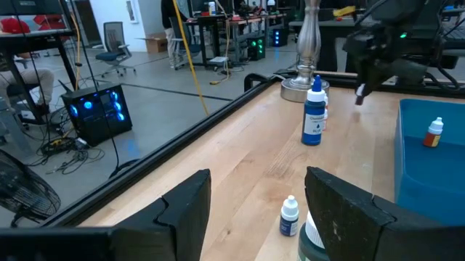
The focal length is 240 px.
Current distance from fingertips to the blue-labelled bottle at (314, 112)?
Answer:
30.6 centimeters
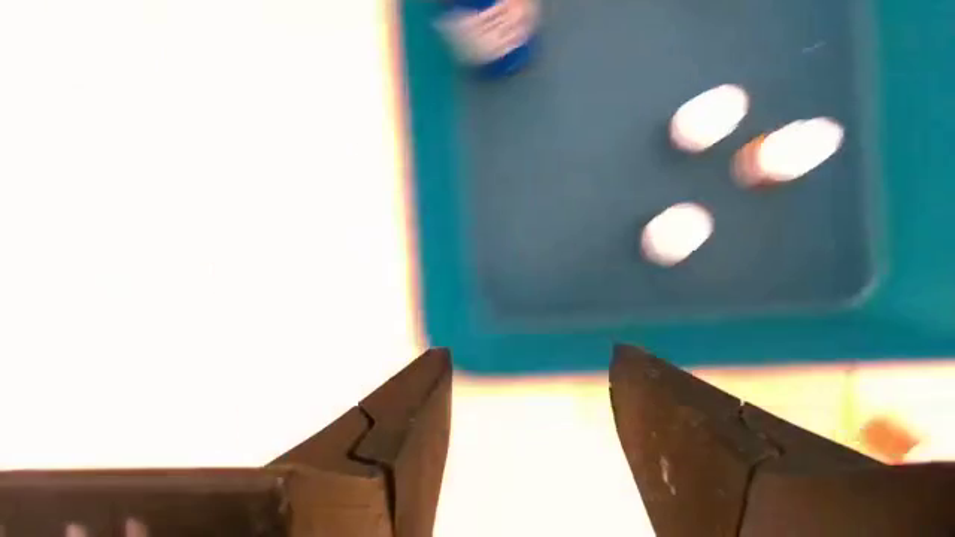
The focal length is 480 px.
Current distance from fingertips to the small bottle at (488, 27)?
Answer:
12.1 centimeters
